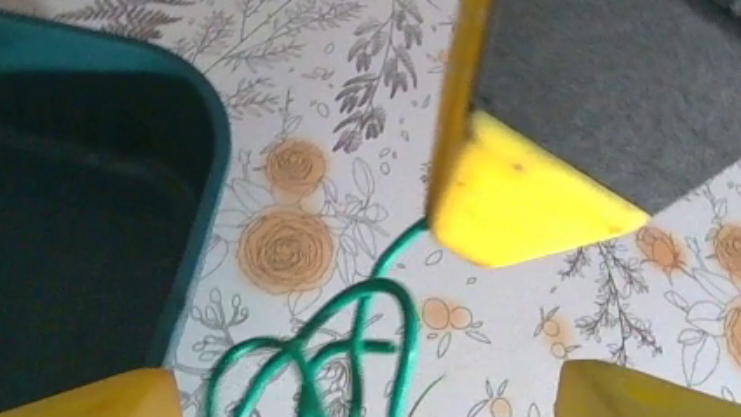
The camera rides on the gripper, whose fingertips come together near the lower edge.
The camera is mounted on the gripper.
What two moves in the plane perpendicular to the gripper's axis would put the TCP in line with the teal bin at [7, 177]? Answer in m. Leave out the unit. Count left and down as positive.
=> (0.146, 0.059)
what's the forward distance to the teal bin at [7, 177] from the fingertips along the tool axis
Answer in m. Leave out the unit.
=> 0.176
